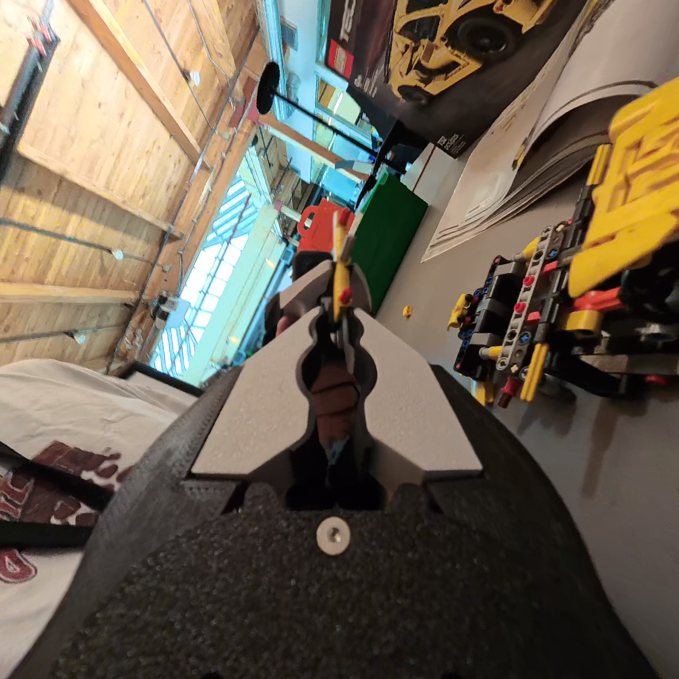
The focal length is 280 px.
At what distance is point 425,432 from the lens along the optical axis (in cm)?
7.2

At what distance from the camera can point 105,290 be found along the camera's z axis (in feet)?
13.084

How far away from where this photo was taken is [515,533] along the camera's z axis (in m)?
0.054

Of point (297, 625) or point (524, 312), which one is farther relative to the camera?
point (524, 312)

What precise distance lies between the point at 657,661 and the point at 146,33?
15.905ft

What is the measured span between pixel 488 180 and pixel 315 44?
6157mm

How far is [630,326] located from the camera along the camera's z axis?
0.361 feet

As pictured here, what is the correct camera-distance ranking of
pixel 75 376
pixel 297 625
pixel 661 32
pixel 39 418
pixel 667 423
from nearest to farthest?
1. pixel 297 625
2. pixel 667 423
3. pixel 661 32
4. pixel 39 418
5. pixel 75 376

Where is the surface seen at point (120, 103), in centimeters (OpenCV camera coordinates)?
(-234.4, -252.5, 305.2)

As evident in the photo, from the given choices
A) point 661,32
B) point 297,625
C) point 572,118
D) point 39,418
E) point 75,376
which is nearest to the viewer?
point 297,625

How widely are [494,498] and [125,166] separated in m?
4.837

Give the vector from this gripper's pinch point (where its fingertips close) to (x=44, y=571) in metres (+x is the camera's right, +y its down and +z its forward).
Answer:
(-0.180, 0.157, 0.022)

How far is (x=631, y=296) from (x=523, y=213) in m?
0.183

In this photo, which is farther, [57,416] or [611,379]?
[57,416]

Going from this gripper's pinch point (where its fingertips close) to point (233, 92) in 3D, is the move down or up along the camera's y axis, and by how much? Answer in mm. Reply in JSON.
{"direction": "up", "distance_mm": 3946}

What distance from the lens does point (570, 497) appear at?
115mm

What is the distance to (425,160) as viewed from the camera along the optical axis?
76.8 centimetres

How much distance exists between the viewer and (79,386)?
1.038 feet

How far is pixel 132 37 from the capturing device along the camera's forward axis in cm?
285.4

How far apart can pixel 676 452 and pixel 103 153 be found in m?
4.561

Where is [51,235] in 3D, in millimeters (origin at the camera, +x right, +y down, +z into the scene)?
(-3017, -1092, 2988)

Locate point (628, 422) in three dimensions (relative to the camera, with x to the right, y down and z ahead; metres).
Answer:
(0.110, 0.031, 0.108)

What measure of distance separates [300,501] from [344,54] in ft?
1.897

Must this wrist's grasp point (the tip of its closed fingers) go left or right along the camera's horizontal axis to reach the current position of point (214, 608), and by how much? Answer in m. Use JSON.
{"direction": "left", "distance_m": 0.018}

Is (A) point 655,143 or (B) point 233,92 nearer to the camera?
(A) point 655,143

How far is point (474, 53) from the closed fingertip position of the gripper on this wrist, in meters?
0.402

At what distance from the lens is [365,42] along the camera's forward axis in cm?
38.4
